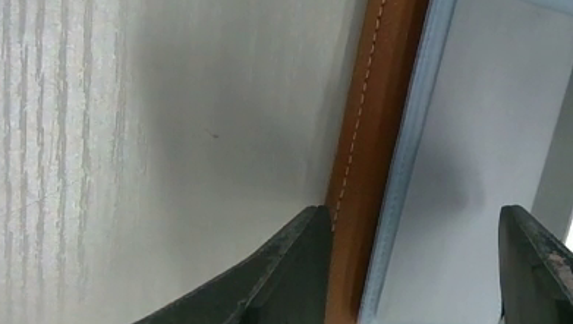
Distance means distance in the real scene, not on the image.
Straight-line distance, the point at (x=132, y=131) to the point at (x=112, y=271): 3 cm.
The z-distance from the camera to the point at (x=516, y=10) is 14 cm.
The estimated depth of the point at (x=132, y=131) from the camera is 15 cm.
The point at (x=207, y=157) lies at roughly 15 cm from the camera.
